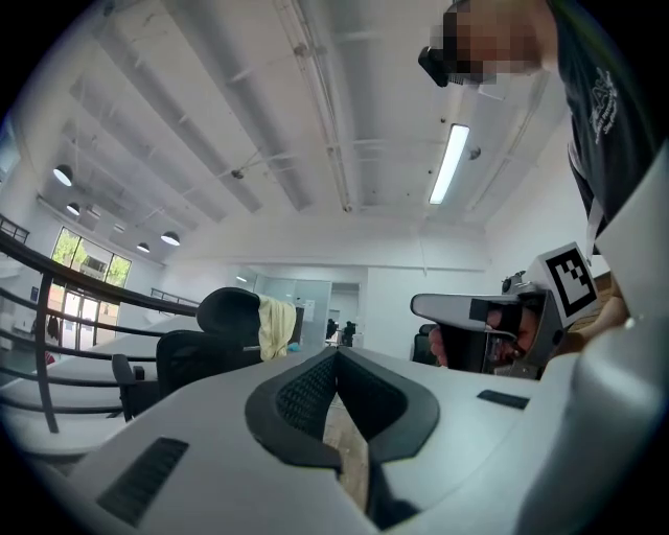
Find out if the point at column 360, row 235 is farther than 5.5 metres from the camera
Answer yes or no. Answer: No
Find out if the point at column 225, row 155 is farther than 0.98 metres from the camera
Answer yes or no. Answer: Yes
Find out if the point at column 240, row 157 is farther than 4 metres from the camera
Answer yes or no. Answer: No
